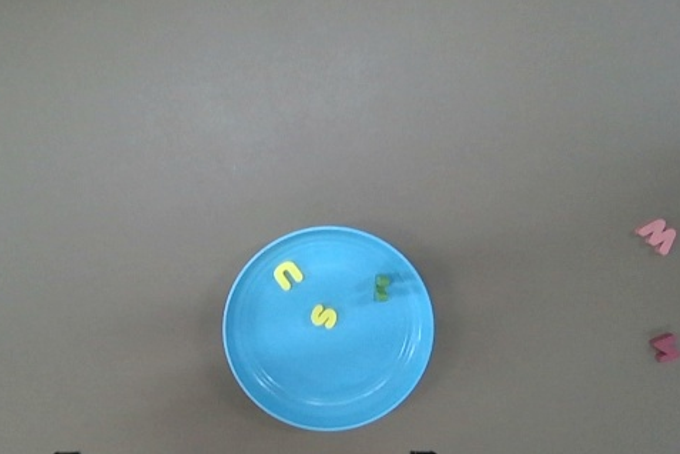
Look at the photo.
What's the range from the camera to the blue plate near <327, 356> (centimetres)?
about 53.9 centimetres
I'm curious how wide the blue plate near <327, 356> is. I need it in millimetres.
about 197 millimetres
